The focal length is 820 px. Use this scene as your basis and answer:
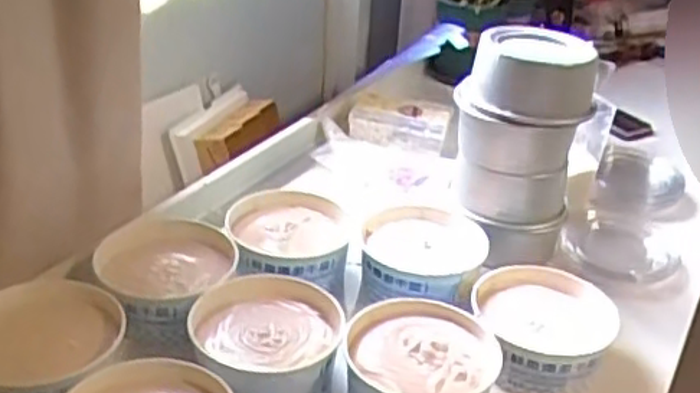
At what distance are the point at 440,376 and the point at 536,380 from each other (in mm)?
133

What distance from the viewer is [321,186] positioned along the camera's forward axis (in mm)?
1314

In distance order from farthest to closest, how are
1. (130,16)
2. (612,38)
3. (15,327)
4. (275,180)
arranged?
(612,38) > (275,180) > (130,16) > (15,327)

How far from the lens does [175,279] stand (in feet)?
3.042

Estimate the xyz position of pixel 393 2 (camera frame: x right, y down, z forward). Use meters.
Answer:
(0.091, -0.401, 1.694)

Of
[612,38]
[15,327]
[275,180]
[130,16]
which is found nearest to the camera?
[15,327]

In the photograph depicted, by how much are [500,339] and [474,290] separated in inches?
3.37

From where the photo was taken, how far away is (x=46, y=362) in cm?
82.8

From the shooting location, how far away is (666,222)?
1222mm

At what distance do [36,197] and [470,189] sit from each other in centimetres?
54.1

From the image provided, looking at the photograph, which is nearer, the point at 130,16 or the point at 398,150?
the point at 130,16

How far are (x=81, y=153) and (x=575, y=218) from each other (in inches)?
27.79

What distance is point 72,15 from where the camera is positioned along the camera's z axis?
0.929 m

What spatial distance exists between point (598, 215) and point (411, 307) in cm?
44.5

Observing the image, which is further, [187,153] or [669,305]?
[187,153]

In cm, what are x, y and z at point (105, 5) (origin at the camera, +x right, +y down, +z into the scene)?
(-27.7, -21.7, 93.7)

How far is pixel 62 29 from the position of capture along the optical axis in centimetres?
93.8

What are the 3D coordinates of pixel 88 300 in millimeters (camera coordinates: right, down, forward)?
(-272, 108, 859)

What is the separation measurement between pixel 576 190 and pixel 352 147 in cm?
35.7

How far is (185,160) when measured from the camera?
1.300m

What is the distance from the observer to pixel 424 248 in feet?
3.282

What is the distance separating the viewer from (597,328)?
877 millimetres

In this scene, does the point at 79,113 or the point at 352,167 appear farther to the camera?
the point at 352,167
